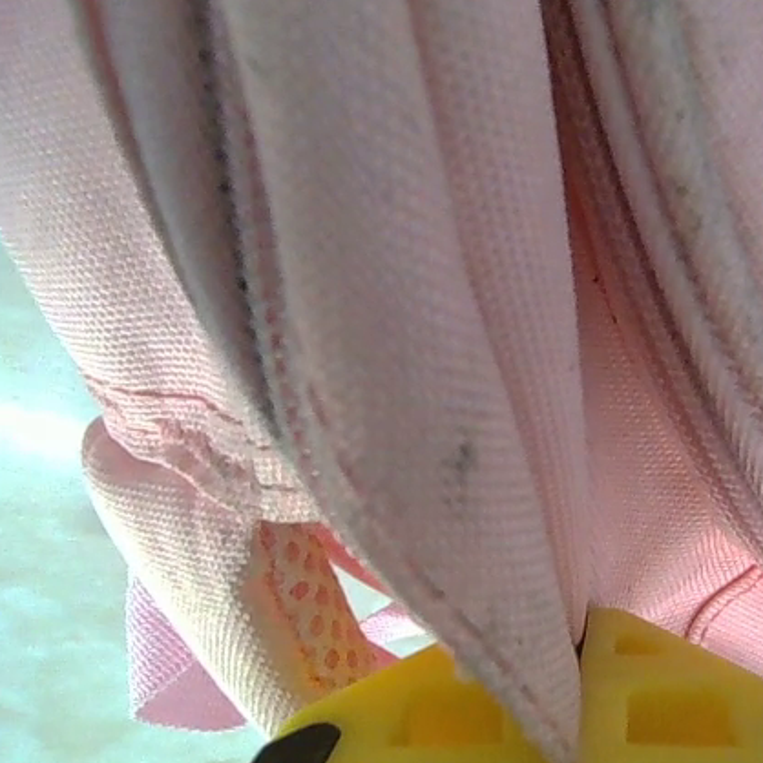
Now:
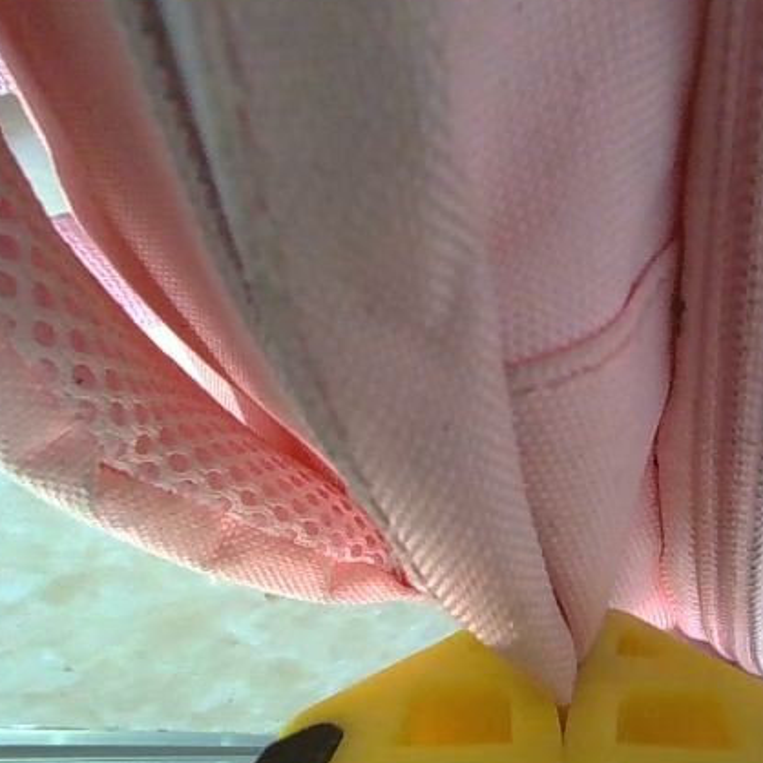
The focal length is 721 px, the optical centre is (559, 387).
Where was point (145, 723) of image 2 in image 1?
out of view
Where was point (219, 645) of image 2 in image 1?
out of view
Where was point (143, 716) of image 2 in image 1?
out of view
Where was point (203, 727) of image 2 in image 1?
out of view
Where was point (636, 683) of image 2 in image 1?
on the gripper
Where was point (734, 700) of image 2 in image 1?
on the gripper
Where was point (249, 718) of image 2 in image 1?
out of view
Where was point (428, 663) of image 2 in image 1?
on the gripper
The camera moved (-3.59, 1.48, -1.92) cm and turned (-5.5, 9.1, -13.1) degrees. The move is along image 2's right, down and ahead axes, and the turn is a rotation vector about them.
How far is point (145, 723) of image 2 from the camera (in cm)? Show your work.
Same point in image 1: out of view, so can't triangulate
Estimated depth ≈ 27.6 cm
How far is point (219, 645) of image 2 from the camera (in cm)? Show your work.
Same point in image 1: out of view, so can't triangulate
Estimated depth ≈ 26.9 cm
